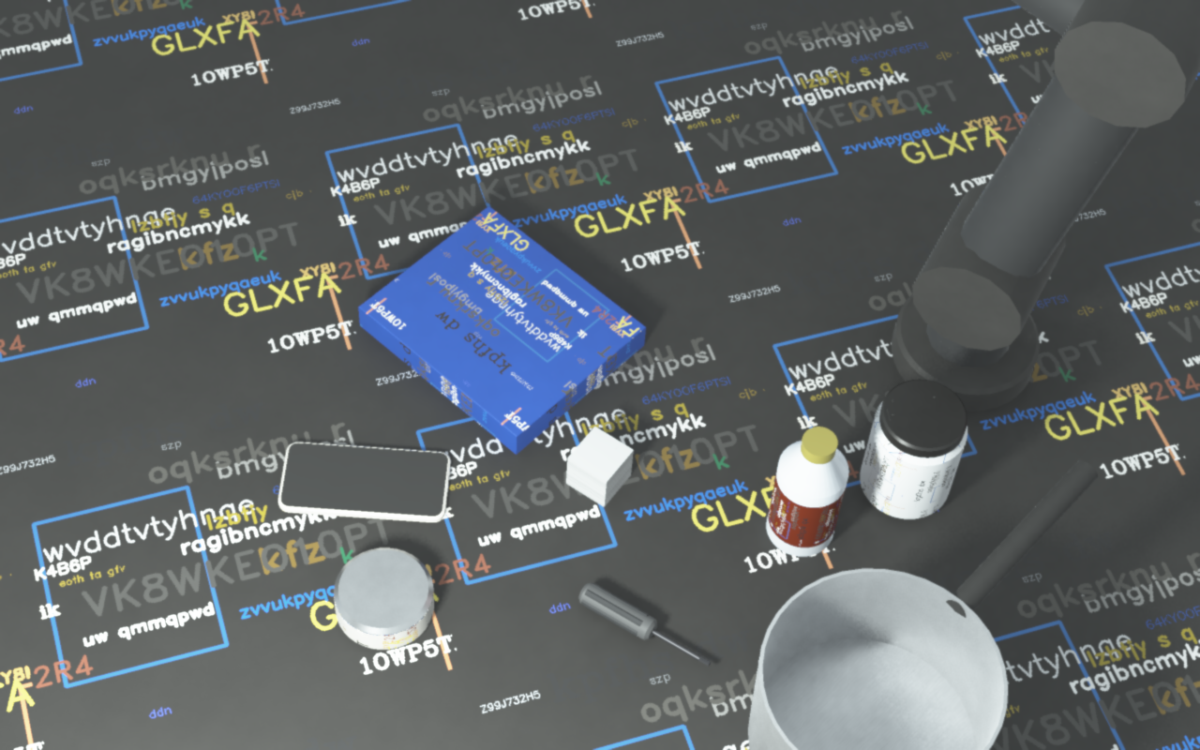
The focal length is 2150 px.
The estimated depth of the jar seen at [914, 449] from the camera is 1.9 m.
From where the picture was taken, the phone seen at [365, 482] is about 1.9 m away.
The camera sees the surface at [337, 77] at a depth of 2.2 m.
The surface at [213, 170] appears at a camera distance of 2.1 m.
